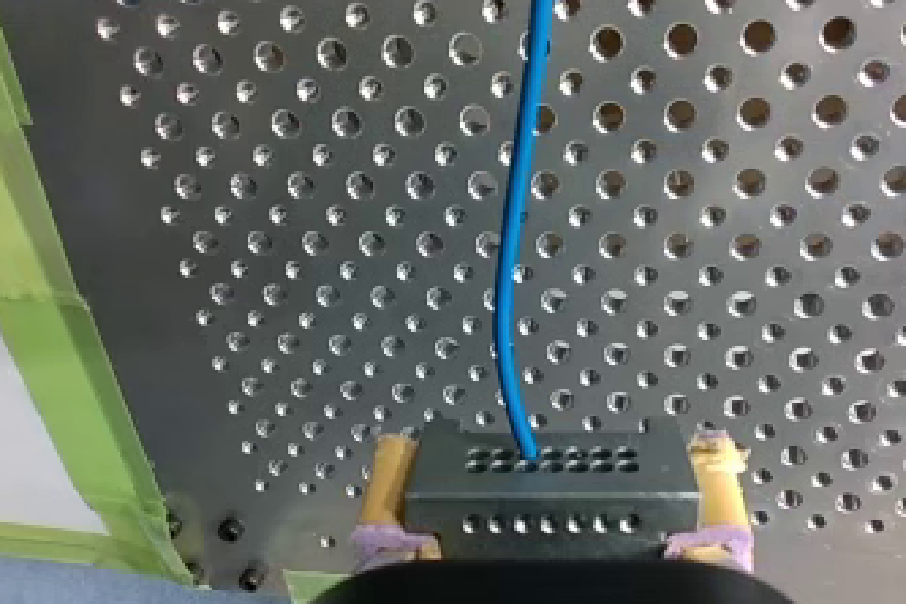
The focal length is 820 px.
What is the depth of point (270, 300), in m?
0.288
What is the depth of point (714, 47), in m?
0.218
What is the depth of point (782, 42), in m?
0.215
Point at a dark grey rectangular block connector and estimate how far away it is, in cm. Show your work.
Position in the image: (594, 501)
Edges: (409, 488), (695, 488)
Apparent size = 695 - 409 = 286 px
True size: about 3.8 cm
Distance from the camera = focal length * true size / apparent size = 820 * 3.8 / 286 = 10.9 cm
